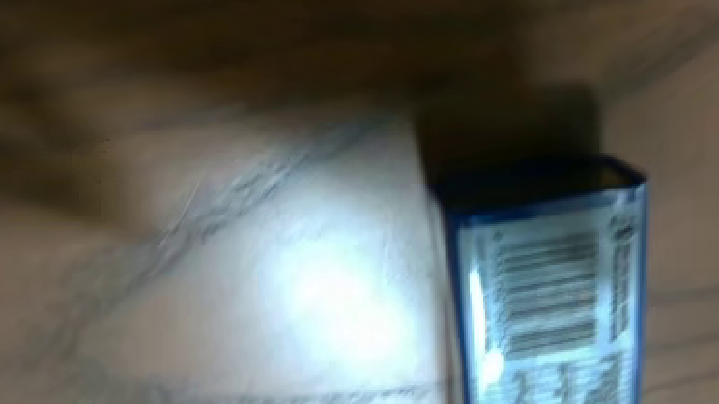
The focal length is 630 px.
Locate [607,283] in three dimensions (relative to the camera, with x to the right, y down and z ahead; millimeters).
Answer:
(47, 15, 115)

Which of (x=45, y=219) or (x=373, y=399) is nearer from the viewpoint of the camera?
(x=45, y=219)

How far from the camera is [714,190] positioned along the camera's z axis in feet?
0.448

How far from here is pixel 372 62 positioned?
0.121 metres

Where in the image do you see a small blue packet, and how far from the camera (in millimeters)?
(549, 339), 118 millimeters

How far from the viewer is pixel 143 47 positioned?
4.58 inches

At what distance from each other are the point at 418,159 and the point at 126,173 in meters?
0.057

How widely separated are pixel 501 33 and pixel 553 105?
0.018 meters

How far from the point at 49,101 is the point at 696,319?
0.493 ft

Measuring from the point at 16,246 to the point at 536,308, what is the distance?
4.03 inches

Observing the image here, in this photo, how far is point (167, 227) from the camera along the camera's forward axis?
0.421 feet

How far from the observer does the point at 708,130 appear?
5.17 inches

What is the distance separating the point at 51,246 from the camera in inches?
5.02

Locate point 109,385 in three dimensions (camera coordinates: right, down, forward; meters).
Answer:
(-0.055, 0.041, 0.140)

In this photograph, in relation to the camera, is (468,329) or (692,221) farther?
(692,221)

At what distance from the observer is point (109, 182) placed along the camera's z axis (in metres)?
0.124

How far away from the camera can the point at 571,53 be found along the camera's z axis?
123mm
